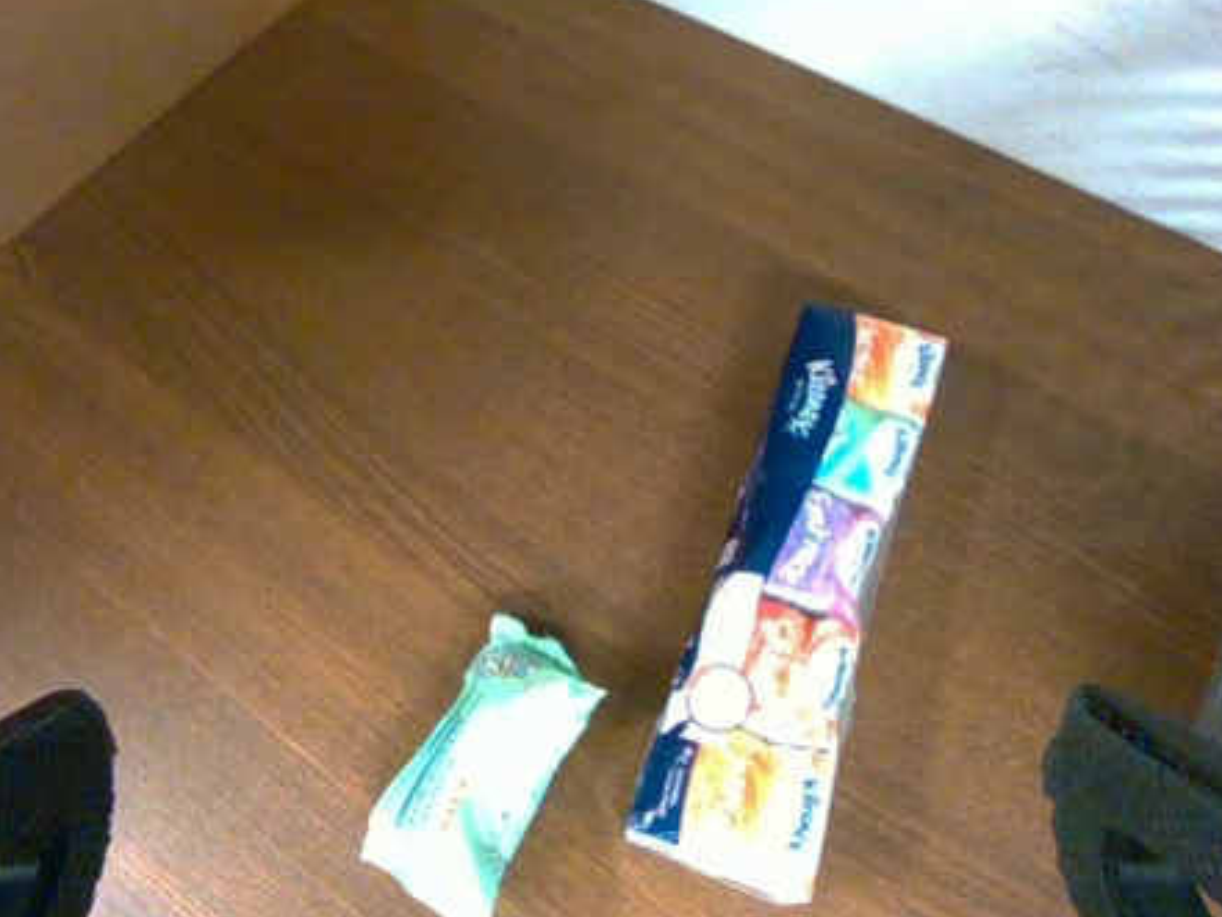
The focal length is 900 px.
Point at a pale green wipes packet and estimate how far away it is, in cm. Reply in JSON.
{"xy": [455, 807], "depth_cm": 37.2}
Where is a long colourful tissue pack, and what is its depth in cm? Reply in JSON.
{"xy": [744, 752], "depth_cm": 35.6}
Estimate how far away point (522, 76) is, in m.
0.620
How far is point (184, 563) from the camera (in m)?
0.459
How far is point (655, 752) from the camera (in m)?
0.363
